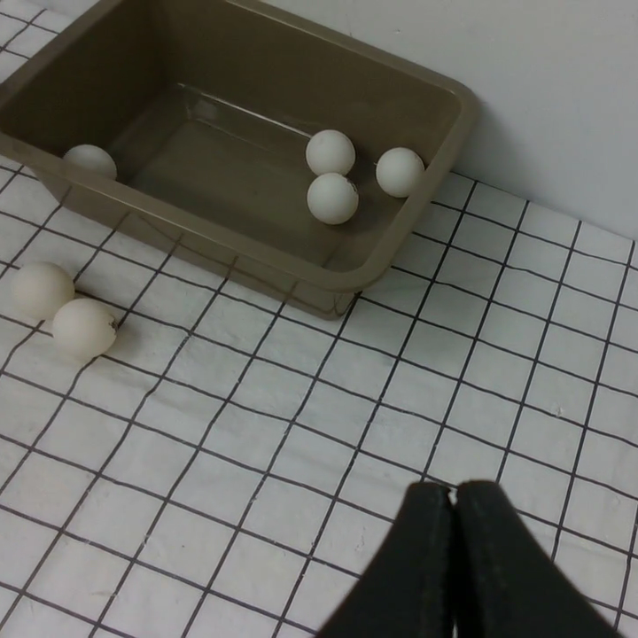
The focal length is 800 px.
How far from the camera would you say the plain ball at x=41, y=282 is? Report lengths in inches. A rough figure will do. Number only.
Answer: 22
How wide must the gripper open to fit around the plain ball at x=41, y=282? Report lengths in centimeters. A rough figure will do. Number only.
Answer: 4
